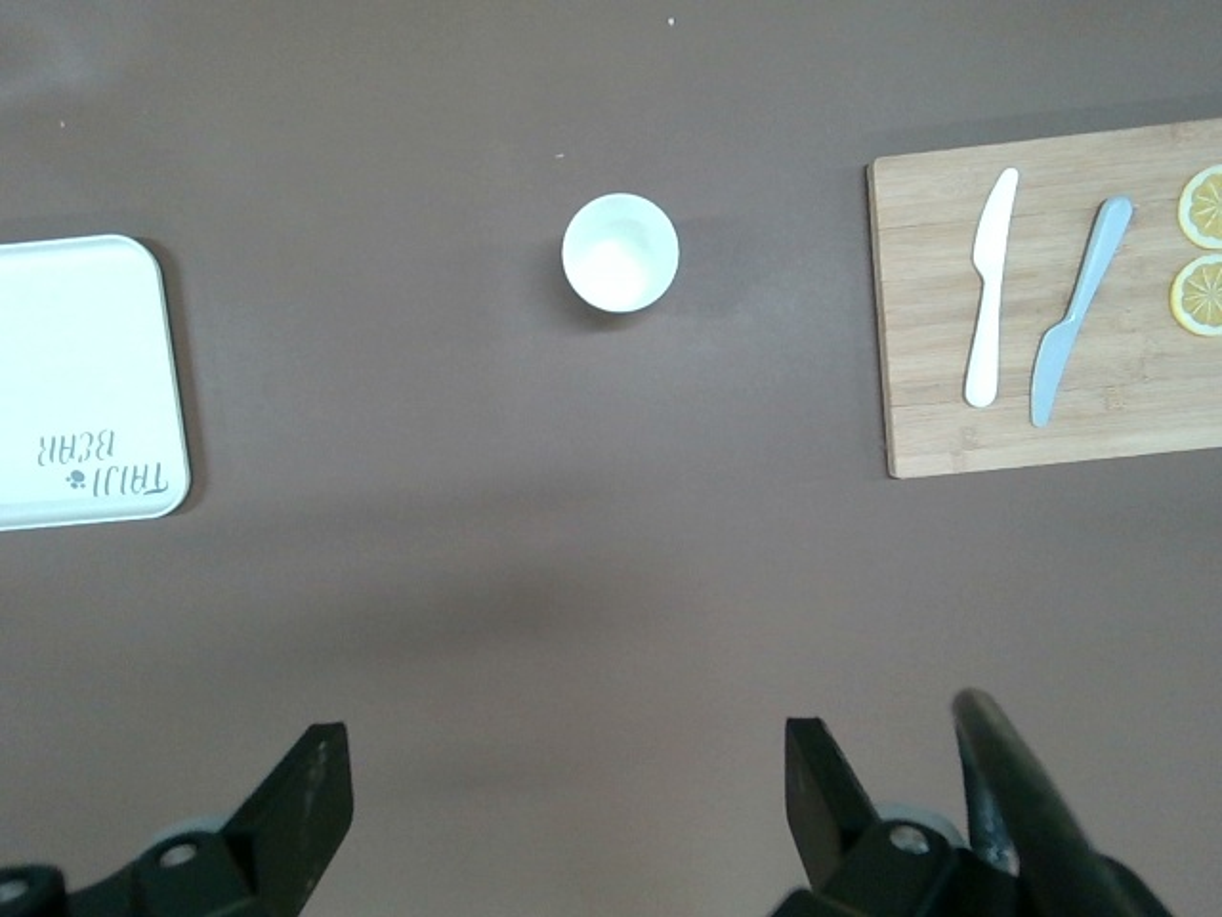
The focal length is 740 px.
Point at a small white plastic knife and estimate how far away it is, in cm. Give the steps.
Position in the image: (995, 220)
Endpoints: (976, 406), (999, 176)
Size in pixels = √((999 − 976)² + (406 − 176)²) = 231 px
Physical size ≈ 16.8 cm
Distance = focal length × physical size ÷ size in pixels = 740 × 16.8 ÷ 231 = 53.8 cm
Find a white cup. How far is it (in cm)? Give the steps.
Position in the image: (621, 243)
Endpoints: (620, 193), (620, 312)
Size in pixels = 312 − 193 = 119 px
Physical size ≈ 7.8 cm
Distance = focal length × physical size ÷ size in pixels = 740 × 7.8 ÷ 119 = 48.5 cm
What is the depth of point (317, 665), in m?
0.602
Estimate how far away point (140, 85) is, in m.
0.558
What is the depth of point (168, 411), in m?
0.580
